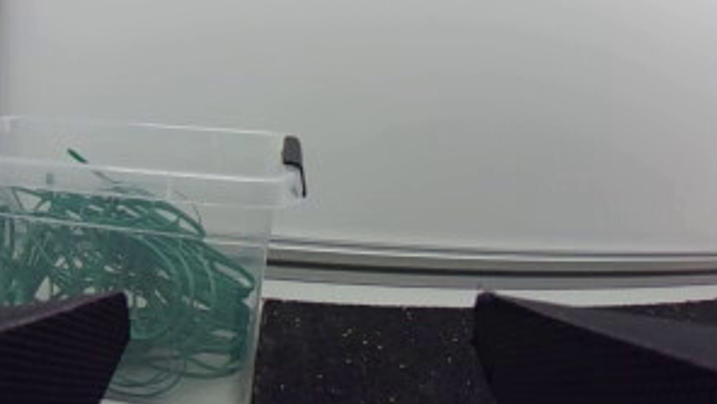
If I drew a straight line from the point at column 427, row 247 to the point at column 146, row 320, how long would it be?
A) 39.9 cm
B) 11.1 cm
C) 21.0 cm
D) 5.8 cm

A)

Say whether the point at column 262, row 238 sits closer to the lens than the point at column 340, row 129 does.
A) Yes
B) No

A)

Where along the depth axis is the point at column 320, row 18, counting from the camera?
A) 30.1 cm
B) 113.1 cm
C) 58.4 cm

C)

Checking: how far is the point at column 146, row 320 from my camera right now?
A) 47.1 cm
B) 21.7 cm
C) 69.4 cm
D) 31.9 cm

D)

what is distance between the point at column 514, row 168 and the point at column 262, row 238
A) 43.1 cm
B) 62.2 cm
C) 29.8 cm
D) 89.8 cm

A)

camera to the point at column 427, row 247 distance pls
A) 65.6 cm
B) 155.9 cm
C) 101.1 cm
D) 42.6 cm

A)

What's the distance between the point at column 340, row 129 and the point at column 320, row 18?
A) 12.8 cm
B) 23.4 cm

A)

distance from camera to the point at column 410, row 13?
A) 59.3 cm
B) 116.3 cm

A)

